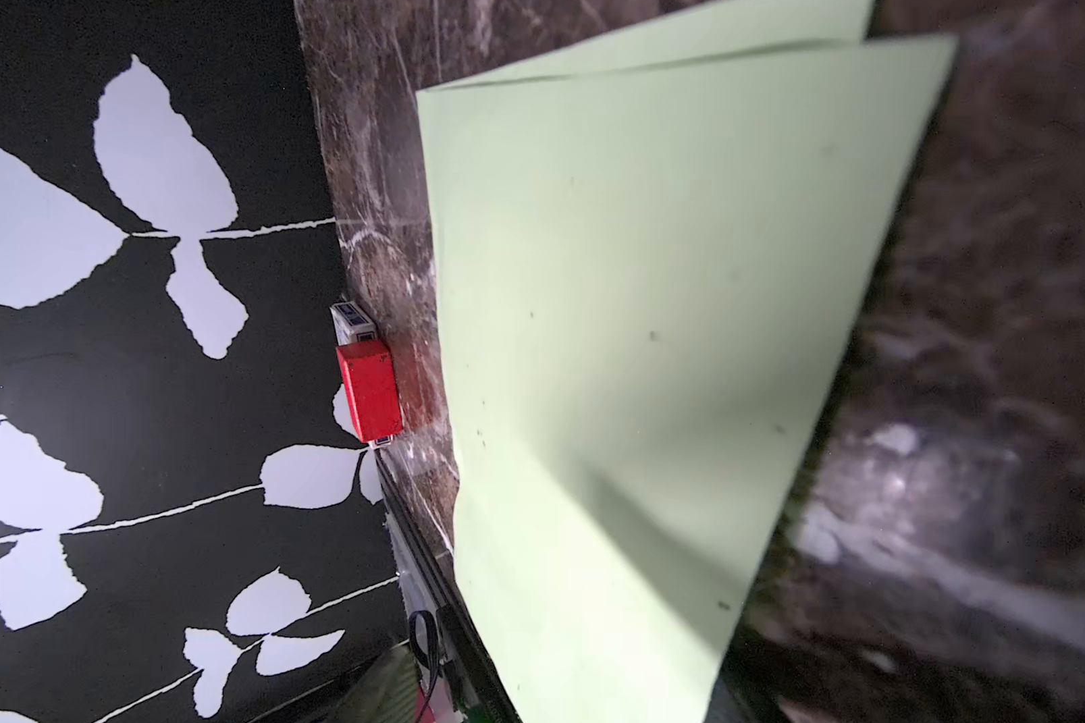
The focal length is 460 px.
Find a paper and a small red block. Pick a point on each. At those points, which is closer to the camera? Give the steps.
Paper: at (662, 211), depth ≈ 7.8 cm
Small red block: at (364, 358), depth ≈ 29.1 cm
Depths: 7.8 < 29.1
Answer: paper
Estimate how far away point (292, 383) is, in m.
0.426
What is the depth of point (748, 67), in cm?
6.1
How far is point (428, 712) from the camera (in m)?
0.367
